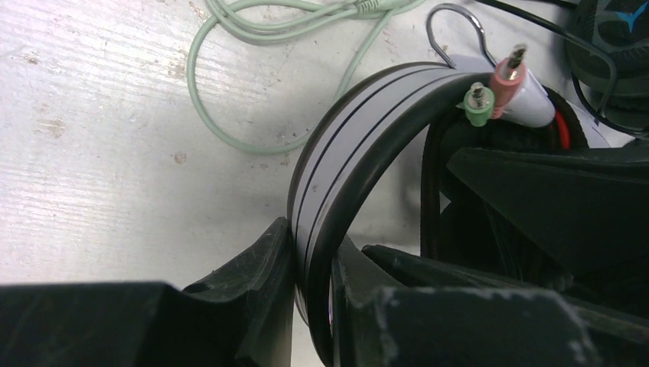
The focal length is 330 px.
Report the depth value at the surface at 96,22.
roughly 15.8 cm

How far into the scene is the surface at 287,84, counting from the camera?
roughly 19.9 cm

Camera distance of the surface at 138,94?
roughly 17.2 cm

How far away does the surface at 599,279 sit from the point where this was shot?
roughly 12.3 cm

Please report the distance between the lens and the surface at 613,176.
roughly 11.7 cm

In this image, which is closer: the surface at 357,192 or the surface at 256,231?
the surface at 357,192

